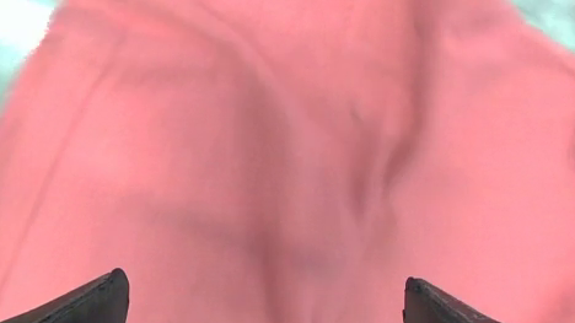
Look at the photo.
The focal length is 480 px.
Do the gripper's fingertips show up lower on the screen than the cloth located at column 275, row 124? Yes.
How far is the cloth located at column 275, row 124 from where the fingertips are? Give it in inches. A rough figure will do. 5 in.
